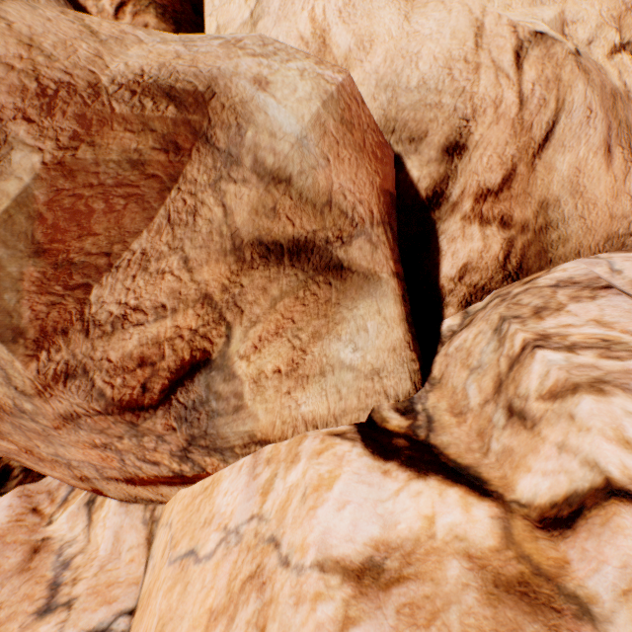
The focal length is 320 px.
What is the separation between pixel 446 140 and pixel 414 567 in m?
5.64

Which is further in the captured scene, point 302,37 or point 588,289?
point 302,37

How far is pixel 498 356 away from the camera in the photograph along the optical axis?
3.69 m

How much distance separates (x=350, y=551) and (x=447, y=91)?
21.0 feet

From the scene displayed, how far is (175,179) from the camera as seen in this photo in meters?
4.01

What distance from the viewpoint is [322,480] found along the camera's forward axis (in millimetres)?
3148

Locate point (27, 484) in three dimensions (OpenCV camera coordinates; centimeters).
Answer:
(-548, 319, 599)

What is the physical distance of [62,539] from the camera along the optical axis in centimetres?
509

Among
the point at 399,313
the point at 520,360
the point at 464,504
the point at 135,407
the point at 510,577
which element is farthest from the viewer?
the point at 399,313

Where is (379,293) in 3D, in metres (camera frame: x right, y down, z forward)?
(0.93, -0.32, 4.60)

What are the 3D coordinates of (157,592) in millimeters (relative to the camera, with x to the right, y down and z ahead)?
(-1734, 3030, 3457)

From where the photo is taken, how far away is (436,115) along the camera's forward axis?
516cm

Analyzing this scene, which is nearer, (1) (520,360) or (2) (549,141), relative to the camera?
(1) (520,360)

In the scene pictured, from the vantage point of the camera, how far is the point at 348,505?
2.81 metres

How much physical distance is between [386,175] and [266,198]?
1.70m

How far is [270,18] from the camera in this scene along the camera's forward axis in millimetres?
5637

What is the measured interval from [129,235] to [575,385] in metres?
4.76

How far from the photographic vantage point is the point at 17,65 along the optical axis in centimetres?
316

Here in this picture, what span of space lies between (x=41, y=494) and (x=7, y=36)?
6.99m

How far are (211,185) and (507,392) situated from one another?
4.16 metres

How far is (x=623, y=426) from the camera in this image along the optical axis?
2.04 meters

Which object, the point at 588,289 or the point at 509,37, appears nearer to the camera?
the point at 588,289

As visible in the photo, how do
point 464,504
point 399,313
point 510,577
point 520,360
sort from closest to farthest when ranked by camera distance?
point 510,577 → point 464,504 → point 520,360 → point 399,313
